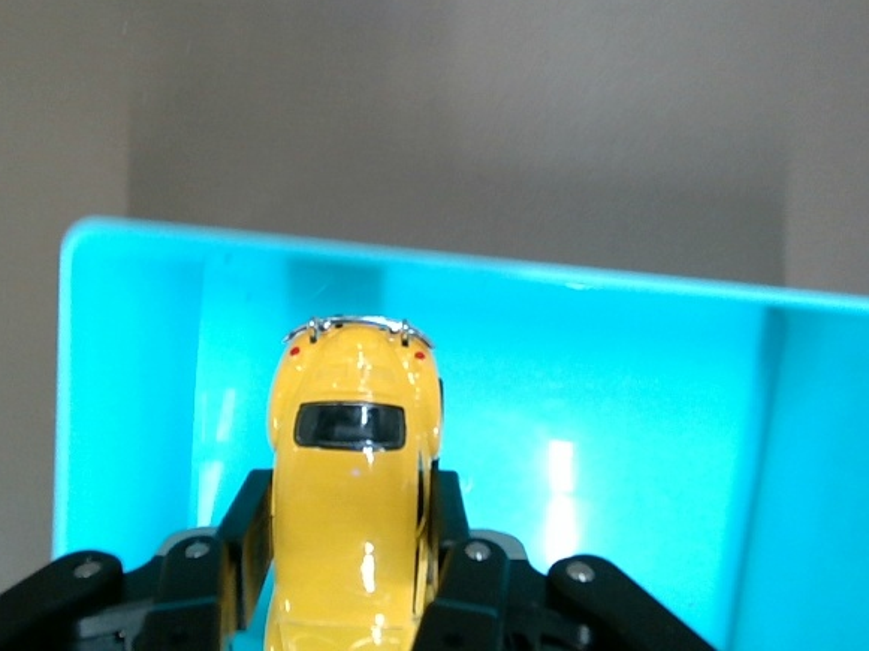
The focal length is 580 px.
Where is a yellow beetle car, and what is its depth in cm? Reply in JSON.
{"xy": [355, 395], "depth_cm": 13.3}
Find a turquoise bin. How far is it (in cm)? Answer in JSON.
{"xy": [667, 427], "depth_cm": 29.1}
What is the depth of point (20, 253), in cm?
31.8
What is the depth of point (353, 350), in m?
0.142
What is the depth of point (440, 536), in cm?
12.5
